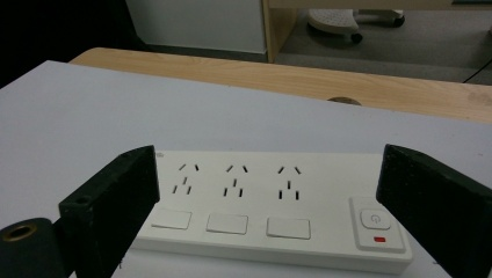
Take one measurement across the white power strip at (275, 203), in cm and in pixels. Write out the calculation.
Real span ≈ 8.7 cm
Edges: (270, 262), (281, 152)
Span in pixels = √((281 − 270)² + (262 − 152)²) = 111 px
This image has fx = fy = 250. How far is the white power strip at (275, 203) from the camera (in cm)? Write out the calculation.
Depth = focal length × real span / span in pixels = 250 × 8.7 / 111 = 19.6 cm
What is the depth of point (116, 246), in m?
0.069
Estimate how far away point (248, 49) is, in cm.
145.2
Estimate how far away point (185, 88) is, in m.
0.355
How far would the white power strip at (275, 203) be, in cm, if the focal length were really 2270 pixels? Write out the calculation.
Depth = focal length × real span / span in pixels = 2270 × 8.7 / 111 = 177.9 cm
